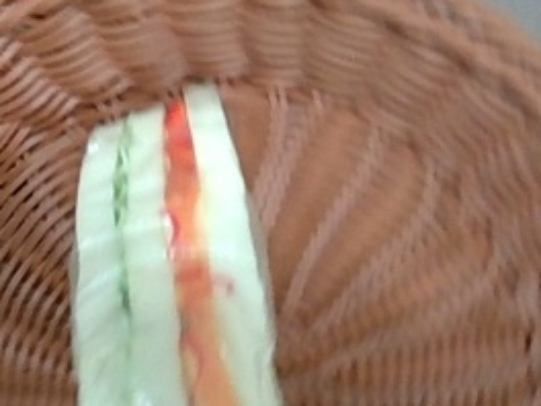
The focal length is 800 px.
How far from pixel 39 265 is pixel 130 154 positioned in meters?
0.061

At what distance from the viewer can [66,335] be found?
0.272 m

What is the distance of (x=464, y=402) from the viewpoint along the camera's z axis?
0.282 m

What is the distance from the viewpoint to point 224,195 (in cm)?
22.3

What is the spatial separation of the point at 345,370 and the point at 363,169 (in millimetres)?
69

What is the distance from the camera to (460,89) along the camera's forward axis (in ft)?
0.823

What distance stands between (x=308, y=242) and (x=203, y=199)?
0.066 meters

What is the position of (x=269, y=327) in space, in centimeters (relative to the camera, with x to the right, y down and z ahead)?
(-0.1, 3.2, 20.3)

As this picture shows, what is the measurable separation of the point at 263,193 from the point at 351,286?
0.044 m

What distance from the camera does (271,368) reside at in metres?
0.196

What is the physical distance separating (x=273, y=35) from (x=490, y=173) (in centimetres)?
8.2

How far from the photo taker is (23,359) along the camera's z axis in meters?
0.273

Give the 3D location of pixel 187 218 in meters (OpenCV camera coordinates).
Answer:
(-0.023, 0.004, 0.214)

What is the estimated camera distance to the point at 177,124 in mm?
248

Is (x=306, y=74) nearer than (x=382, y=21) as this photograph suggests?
No

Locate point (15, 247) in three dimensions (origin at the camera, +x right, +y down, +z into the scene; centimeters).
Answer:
(-9.0, 1.6, 27.1)

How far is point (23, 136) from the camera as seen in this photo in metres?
0.264

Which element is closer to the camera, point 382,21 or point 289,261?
point 382,21

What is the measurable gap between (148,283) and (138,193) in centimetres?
3.4

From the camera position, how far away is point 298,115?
0.274 m
